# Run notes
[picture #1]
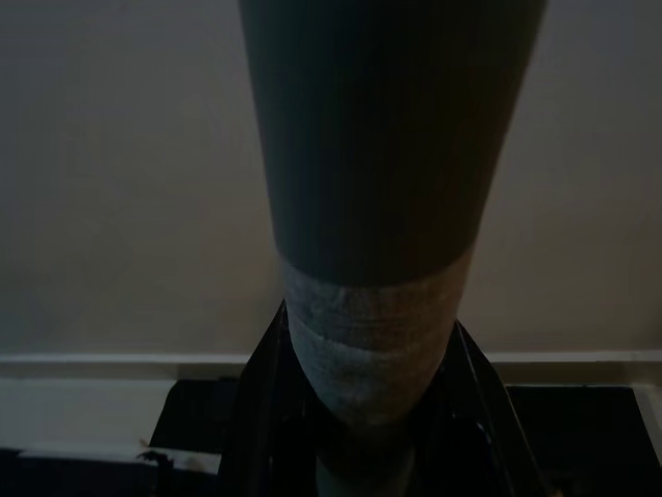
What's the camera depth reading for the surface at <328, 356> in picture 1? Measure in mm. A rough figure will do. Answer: 60 millimeters
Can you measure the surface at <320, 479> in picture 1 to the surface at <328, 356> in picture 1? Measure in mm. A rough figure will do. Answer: 31 millimeters
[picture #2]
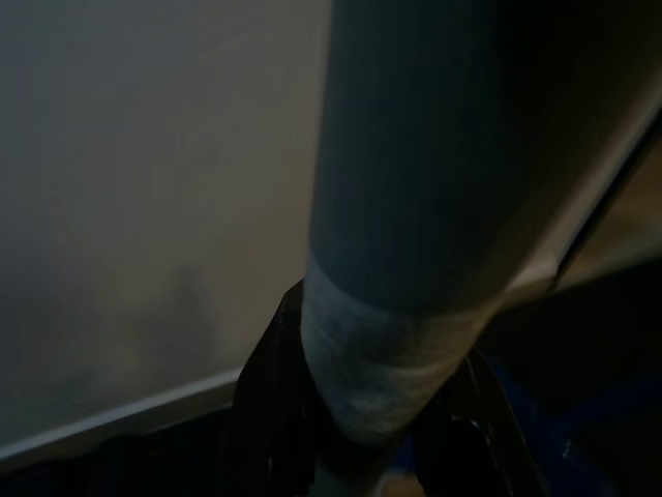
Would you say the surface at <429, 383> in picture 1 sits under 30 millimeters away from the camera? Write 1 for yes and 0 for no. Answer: 0
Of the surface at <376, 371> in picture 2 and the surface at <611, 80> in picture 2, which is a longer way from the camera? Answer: The surface at <376, 371> in picture 2
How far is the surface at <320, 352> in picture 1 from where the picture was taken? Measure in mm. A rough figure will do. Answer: 60 millimeters
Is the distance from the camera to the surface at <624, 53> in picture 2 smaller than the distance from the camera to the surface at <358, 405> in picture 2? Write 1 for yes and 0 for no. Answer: 1
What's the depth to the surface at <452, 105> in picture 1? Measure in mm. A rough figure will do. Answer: 49 millimeters
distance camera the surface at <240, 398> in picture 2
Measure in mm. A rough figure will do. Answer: 66 millimeters
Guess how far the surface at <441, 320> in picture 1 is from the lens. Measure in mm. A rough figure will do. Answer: 60 millimeters
